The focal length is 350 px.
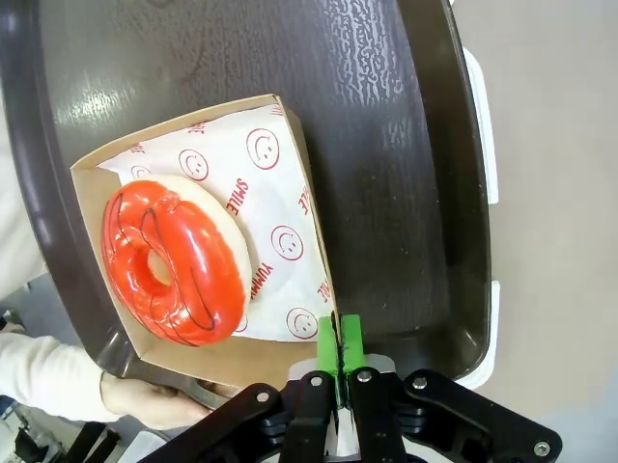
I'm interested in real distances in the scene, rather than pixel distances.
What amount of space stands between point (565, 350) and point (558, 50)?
16.34 inches

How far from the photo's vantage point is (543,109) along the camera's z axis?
1.025ft

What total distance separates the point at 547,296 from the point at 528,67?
0.955 feet

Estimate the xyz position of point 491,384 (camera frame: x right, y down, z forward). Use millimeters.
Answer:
(280, 227, 454)

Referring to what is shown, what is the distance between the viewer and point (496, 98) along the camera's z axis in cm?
32.4

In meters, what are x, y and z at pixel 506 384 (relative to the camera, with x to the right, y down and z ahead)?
(0.307, 0.229, 0.449)

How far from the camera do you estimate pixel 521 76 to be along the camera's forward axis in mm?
307

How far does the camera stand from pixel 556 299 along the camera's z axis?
384 millimetres

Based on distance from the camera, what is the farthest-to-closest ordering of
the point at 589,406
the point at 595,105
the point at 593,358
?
the point at 589,406
the point at 593,358
the point at 595,105

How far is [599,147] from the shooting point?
1.000ft

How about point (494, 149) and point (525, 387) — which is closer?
point (494, 149)

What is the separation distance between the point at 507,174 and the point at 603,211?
154 millimetres

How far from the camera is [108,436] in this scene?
2.81m

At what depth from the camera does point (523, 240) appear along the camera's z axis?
14.63 inches

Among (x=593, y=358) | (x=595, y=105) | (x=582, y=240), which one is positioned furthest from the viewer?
(x=593, y=358)

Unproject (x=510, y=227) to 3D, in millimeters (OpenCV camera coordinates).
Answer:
(241, -11, 371)

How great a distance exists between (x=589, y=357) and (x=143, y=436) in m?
3.01

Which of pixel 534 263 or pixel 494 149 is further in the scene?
pixel 534 263

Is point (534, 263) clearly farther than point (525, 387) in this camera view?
No

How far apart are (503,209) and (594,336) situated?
0.897 ft

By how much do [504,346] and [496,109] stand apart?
0.32 m

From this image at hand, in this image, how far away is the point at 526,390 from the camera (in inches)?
17.50

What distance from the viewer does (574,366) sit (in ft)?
1.35
